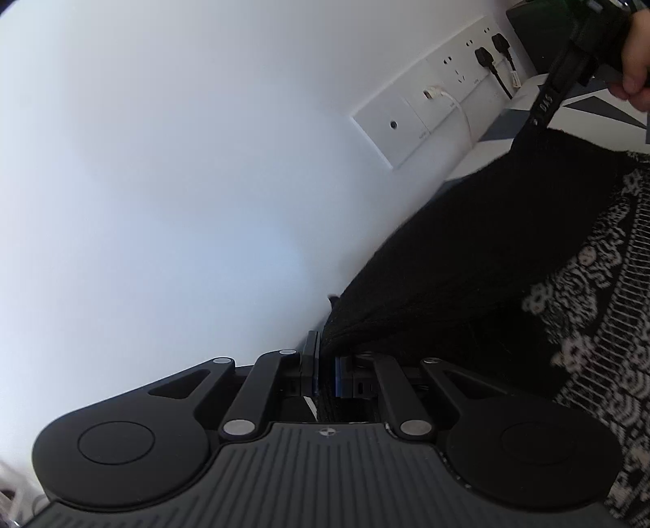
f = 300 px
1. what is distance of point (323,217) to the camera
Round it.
15 inches
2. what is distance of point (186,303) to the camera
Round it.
14 inches
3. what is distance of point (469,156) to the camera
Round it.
17 inches
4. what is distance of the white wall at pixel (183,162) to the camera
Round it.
12 inches
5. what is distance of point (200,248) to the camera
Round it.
13 inches
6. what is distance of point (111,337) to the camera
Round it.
12 inches
